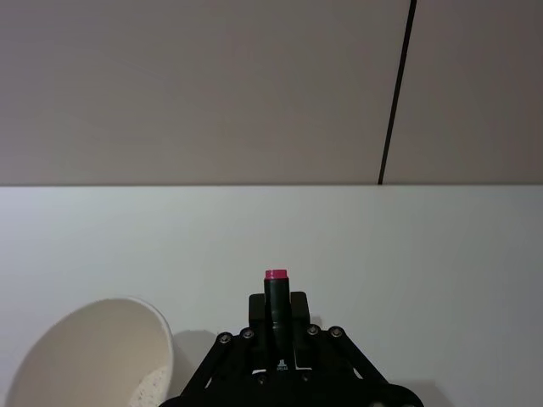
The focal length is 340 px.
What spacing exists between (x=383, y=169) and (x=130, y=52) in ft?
0.866

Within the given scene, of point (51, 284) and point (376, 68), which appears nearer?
point (376, 68)

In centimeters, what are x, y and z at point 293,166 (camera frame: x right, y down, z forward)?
(2.6, -4.1, 37.1)

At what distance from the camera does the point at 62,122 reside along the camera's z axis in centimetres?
34.4

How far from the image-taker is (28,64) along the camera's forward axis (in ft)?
0.954

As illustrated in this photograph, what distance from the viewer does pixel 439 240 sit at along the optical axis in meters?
0.295

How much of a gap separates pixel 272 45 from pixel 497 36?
0.163 m

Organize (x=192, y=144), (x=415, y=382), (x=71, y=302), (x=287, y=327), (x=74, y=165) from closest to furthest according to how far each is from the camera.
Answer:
(x=287, y=327) → (x=415, y=382) → (x=71, y=302) → (x=192, y=144) → (x=74, y=165)

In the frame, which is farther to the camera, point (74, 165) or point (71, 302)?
point (74, 165)

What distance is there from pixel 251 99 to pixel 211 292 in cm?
17.6

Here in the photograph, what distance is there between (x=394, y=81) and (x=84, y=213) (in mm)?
331

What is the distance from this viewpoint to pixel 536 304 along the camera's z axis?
0.259m

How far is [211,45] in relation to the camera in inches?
10.32

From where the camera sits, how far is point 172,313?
28.5 cm

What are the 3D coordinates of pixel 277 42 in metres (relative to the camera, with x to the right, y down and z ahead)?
(0.006, -0.124, 0.256)

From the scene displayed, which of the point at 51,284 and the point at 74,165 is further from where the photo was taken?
the point at 74,165

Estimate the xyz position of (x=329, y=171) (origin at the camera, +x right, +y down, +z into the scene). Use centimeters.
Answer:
(6.7, -3.6, 37.2)

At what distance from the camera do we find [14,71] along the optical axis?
29.8cm

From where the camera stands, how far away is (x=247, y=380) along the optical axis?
0.115 metres

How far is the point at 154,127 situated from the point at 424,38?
0.254 meters

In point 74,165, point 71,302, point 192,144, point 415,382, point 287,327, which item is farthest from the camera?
point 74,165

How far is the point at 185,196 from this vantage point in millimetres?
352

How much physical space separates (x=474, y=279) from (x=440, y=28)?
197mm
